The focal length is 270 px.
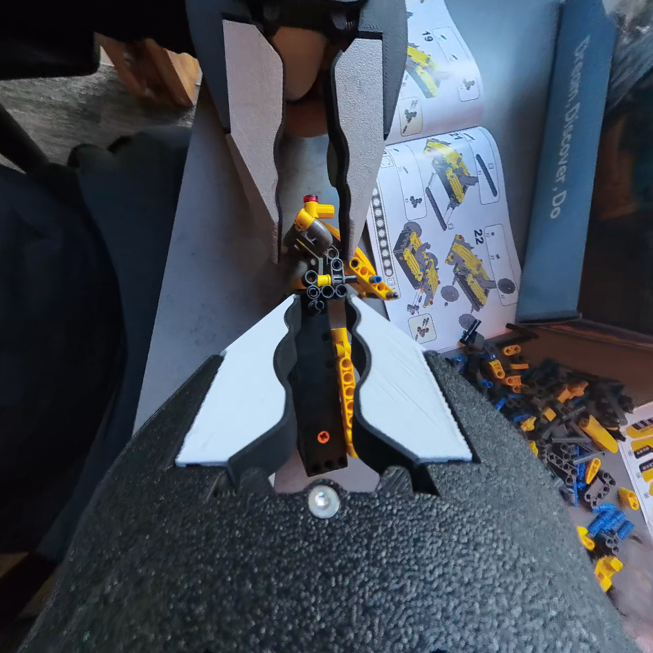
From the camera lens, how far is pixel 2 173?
0.238 m

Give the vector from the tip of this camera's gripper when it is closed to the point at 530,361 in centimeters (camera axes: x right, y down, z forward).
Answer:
(17.7, 4.4, 8.4)

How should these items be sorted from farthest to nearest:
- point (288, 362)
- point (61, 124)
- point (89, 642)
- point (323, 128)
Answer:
point (61, 124) → point (323, 128) → point (288, 362) → point (89, 642)

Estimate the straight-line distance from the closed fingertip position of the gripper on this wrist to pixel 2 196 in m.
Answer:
0.283

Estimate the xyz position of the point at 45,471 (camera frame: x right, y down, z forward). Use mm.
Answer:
(-252, 130, 246)

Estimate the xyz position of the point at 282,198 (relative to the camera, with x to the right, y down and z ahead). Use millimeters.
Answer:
(-36, -105, 226)

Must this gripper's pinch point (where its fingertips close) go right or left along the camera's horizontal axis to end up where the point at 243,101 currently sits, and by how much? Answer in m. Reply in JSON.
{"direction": "left", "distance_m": 0.037}

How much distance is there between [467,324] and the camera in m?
0.235

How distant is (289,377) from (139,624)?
0.117 m

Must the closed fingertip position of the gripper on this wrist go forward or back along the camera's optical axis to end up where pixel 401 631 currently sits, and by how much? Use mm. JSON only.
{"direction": "back", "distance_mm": 115}

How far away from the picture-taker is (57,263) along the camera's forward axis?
0.239 metres

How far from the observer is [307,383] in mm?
154

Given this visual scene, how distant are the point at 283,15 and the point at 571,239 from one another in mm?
224

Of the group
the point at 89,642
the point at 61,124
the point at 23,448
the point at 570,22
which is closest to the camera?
the point at 89,642

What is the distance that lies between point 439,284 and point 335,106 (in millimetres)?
154

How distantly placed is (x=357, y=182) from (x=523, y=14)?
29.2 centimetres

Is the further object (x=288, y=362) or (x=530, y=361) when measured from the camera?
(x=530, y=361)

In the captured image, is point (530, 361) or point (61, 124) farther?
point (61, 124)

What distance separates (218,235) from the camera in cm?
22.0

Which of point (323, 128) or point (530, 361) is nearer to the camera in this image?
point (323, 128)

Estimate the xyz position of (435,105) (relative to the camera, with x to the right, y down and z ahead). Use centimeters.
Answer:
(9.0, -18.3, 22.7)

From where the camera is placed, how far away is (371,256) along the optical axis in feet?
0.760

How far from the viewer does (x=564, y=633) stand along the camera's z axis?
0.038m

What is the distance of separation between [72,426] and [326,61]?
1.129 ft

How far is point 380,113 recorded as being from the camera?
0.138m

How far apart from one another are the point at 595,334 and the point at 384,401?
239 millimetres

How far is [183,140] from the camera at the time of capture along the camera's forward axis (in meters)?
0.322
